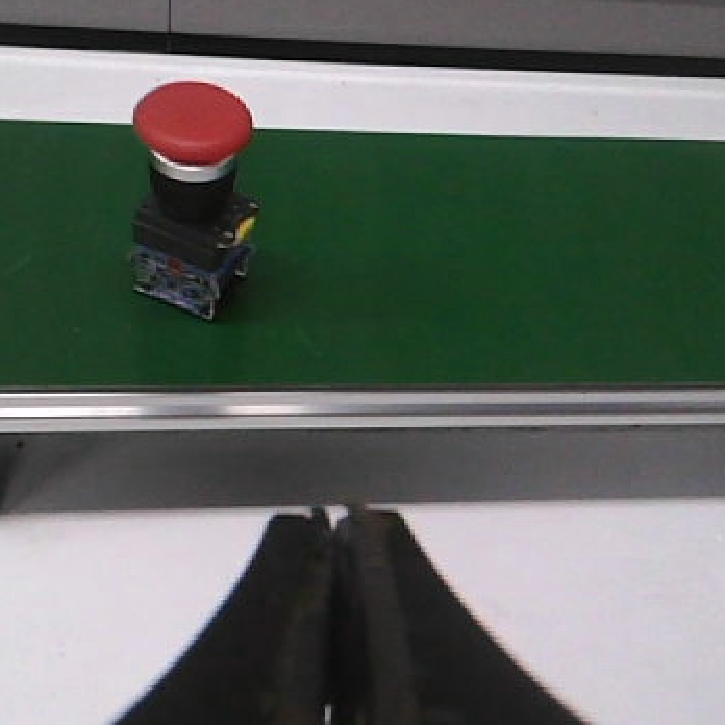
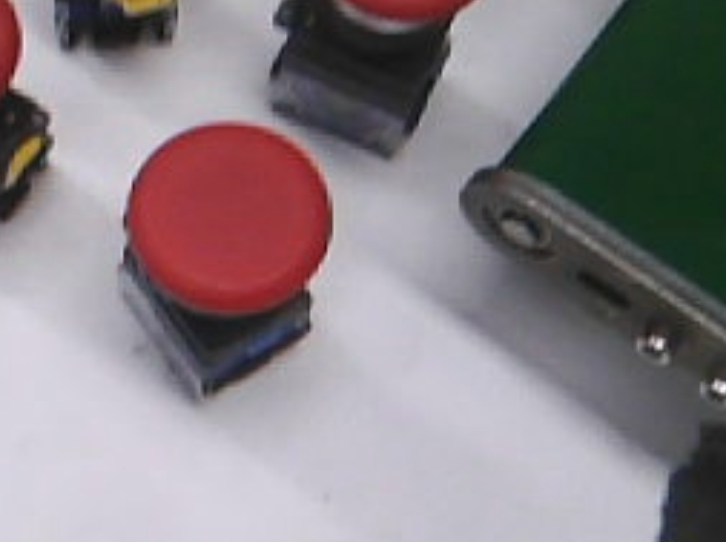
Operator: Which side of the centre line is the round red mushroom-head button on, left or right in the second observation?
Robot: left
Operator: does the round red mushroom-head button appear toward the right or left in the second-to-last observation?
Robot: left
